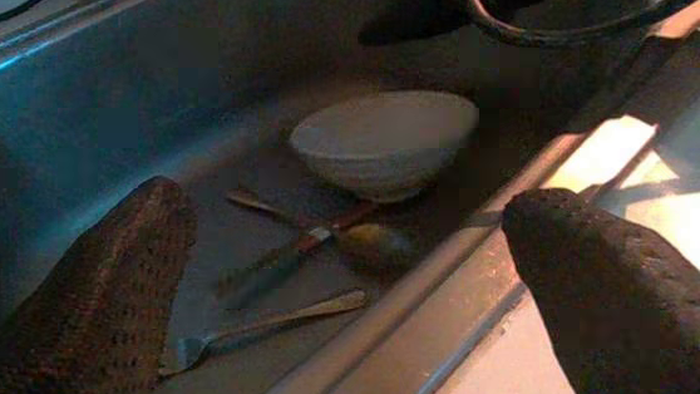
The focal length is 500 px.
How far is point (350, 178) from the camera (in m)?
0.429
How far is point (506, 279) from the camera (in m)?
0.163
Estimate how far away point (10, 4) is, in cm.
44.1
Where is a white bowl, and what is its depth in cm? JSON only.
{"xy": [358, 161], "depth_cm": 41.5}
